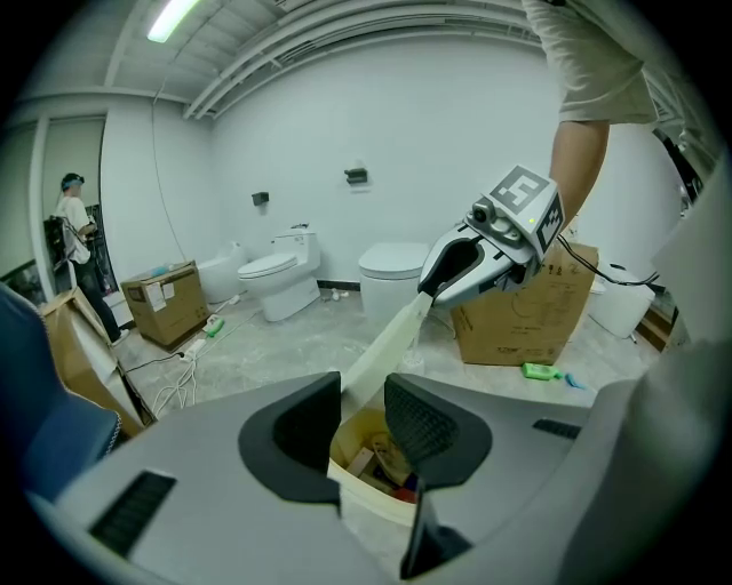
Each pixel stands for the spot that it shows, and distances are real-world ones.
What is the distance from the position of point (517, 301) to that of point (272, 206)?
2.266 metres

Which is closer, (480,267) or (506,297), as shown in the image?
(480,267)

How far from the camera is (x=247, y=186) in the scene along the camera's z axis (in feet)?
5.666

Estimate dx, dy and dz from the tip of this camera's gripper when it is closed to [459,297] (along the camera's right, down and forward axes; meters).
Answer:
(0.097, -0.044, 0.072)

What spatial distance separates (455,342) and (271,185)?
7.492ft

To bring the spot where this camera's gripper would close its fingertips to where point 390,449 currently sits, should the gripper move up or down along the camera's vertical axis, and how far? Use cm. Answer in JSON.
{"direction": "down", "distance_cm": 41.7}

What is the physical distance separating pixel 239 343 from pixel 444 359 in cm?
130.4

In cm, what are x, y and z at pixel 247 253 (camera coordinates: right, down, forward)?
(-160.9, -49.7, 209.2)

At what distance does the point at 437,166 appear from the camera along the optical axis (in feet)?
3.919

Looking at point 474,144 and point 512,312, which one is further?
point 474,144

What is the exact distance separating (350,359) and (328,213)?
1.348 m

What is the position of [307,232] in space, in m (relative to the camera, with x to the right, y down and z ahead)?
(-0.510, -0.498, 1.439)

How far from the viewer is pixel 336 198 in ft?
4.986

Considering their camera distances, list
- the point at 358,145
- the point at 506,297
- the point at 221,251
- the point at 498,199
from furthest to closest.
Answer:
the point at 221,251 > the point at 358,145 > the point at 506,297 > the point at 498,199

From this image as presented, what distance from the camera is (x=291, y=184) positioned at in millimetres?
1582

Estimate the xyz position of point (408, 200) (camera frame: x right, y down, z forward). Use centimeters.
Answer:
(36.8, -75.8, 136.6)

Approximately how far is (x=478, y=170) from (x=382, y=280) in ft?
4.256

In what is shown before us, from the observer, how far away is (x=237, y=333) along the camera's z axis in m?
1.125

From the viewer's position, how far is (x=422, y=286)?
21.1cm

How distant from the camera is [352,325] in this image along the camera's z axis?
3.989 feet

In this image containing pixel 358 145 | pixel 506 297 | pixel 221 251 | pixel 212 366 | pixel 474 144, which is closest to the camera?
pixel 506 297

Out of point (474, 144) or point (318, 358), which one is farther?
point (474, 144)

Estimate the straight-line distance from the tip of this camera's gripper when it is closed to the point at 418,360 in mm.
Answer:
766

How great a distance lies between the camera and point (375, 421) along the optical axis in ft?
1.444

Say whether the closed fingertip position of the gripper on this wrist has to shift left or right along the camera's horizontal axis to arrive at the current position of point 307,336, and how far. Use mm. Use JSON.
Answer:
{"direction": "left", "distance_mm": 398}

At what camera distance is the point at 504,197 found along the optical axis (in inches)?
5.91

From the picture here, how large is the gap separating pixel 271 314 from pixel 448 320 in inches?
52.55
